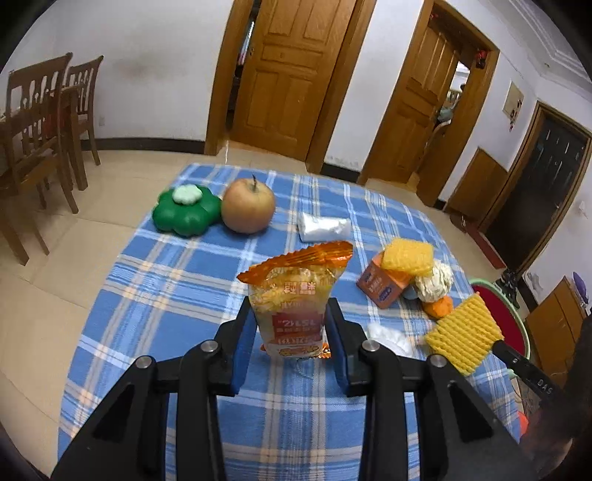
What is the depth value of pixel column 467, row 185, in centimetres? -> Approx. 190.4 cm
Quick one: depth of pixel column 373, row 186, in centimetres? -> Approx. 203.2 cm
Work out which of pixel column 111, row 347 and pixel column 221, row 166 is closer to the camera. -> Pixel column 111, row 347
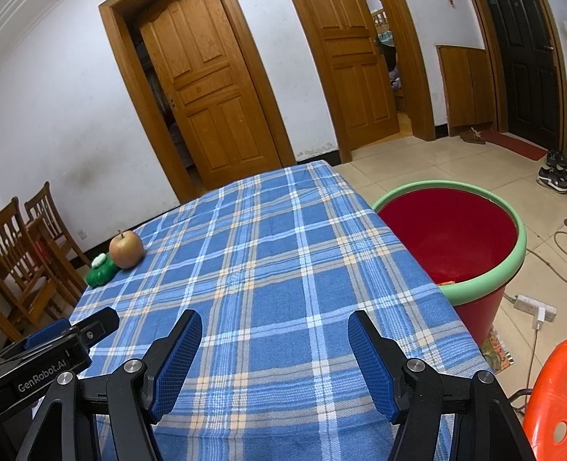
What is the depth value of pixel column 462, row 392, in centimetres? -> Approx. 5.9 cm
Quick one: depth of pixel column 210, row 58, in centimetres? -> Approx. 168.0 cm
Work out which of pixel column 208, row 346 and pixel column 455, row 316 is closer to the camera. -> Pixel column 455, row 316
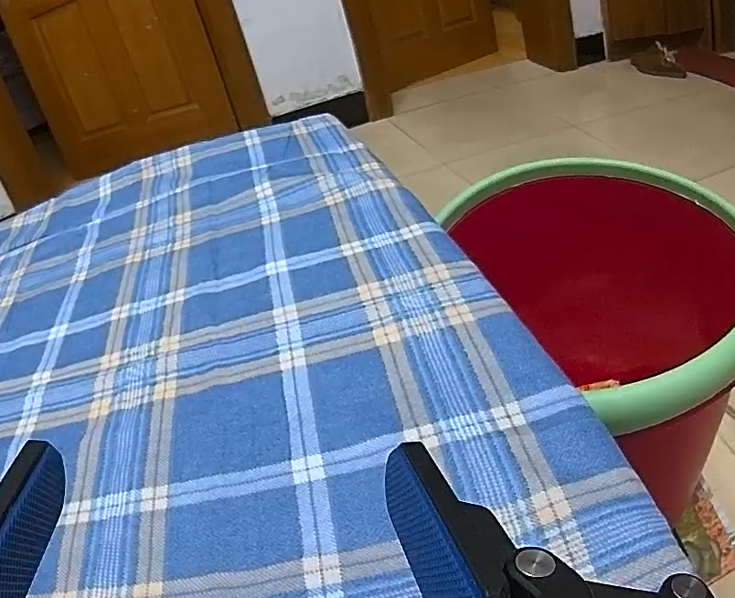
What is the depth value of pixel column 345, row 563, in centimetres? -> Approx. 18.6 cm
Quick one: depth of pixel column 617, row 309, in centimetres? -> Approx. 46.1 cm
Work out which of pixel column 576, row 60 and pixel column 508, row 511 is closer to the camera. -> Pixel column 508, row 511
